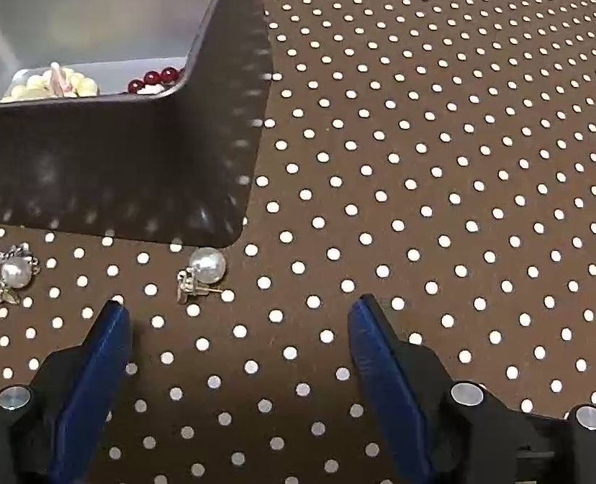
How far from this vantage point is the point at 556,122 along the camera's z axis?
0.162 meters

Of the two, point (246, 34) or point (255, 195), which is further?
point (255, 195)

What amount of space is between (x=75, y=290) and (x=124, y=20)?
0.118 m

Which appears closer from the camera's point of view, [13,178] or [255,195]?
[13,178]

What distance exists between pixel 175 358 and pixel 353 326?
0.178ft

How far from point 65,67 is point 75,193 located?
117 mm

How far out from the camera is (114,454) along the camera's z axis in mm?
115

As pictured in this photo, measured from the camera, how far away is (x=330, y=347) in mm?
129

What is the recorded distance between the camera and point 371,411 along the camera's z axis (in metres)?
0.120

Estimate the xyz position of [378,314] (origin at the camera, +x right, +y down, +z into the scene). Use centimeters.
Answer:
(2.0, 1.8, 11.1)

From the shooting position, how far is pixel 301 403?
0.400 feet

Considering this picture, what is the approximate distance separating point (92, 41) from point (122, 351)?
0.151 meters

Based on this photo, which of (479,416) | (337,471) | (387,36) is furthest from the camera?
(387,36)

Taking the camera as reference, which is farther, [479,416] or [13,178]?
[13,178]

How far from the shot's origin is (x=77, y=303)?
5.43 inches

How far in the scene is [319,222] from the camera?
14.8 cm

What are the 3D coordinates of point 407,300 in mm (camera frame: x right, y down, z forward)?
(34, 18, 134)

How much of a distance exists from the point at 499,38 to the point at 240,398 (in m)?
0.196

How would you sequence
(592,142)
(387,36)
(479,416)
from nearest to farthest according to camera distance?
(479,416) < (592,142) < (387,36)

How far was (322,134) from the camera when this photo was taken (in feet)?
0.541

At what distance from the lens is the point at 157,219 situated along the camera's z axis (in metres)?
0.129

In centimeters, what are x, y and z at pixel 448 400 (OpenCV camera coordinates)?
(2.9, 3.0, 7.8)

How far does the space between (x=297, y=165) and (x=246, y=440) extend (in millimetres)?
95
